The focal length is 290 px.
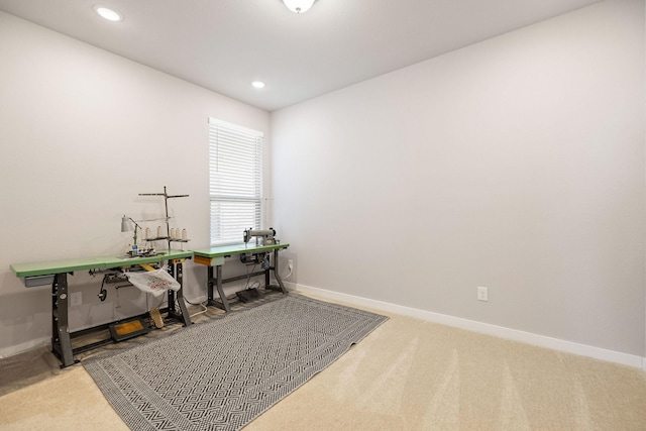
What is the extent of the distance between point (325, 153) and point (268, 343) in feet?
8.21

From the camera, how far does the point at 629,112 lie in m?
2.18

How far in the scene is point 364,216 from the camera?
3588mm

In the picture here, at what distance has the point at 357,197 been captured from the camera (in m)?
3.65

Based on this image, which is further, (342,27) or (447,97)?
(447,97)

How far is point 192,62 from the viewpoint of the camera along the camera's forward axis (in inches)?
122

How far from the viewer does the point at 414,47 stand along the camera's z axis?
9.43ft

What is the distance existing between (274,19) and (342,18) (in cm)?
58

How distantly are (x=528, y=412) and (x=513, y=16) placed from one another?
2962 millimetres

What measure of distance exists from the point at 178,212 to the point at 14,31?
2016mm

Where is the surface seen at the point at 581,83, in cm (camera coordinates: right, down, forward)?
(212, -108, 234)

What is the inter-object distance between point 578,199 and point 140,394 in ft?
11.6

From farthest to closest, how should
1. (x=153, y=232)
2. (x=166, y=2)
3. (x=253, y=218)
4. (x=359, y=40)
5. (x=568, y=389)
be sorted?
(x=253, y=218) > (x=153, y=232) > (x=359, y=40) > (x=166, y=2) > (x=568, y=389)

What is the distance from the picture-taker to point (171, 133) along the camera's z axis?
11.1 ft

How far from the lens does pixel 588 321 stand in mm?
2324

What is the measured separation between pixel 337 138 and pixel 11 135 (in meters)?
3.16

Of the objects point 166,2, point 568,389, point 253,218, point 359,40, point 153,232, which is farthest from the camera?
point 253,218

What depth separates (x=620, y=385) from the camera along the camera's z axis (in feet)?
6.32

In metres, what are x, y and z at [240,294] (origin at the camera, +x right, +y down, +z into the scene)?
(-1.12, 1.07, 3.88)

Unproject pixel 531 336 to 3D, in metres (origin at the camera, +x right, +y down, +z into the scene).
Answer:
(1.85, 1.08, 2.54)

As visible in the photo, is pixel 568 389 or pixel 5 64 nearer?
pixel 568 389

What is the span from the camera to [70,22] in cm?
247

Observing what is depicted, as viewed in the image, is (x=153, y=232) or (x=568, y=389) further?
(x=153, y=232)
